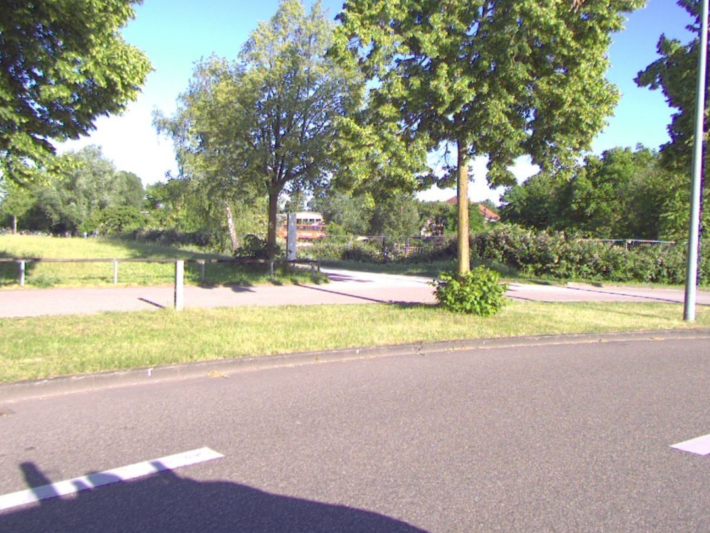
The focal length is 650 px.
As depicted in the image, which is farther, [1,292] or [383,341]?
[1,292]

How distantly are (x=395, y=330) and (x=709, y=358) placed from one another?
14.3ft

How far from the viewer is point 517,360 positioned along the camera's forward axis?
896 cm

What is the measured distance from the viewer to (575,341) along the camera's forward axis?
11085 millimetres

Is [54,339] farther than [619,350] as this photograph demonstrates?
No

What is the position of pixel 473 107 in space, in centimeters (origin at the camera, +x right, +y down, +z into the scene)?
(227, -298, 1295)

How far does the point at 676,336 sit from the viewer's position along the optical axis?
490 inches

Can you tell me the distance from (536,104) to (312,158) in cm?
685

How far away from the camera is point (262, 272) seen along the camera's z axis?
19.6 metres

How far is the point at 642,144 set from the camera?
6545cm

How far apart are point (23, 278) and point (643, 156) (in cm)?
6136

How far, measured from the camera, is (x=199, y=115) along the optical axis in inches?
816

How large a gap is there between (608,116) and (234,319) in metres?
9.83

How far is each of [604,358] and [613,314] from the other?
5574mm

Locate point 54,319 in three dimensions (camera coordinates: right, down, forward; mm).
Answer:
(-4779, 817, 9909)

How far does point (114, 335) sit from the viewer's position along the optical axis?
8.91 meters

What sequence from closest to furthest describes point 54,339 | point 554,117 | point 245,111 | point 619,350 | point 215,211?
1. point 54,339
2. point 619,350
3. point 554,117
4. point 245,111
5. point 215,211

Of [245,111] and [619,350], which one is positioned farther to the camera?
[245,111]

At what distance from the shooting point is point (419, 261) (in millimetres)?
28374

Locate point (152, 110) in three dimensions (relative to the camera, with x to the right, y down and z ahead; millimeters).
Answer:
(-12605, -9361, 39220)

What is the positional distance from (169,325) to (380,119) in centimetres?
556

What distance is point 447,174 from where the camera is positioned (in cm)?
1522

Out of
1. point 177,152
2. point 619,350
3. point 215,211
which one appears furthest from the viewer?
point 215,211
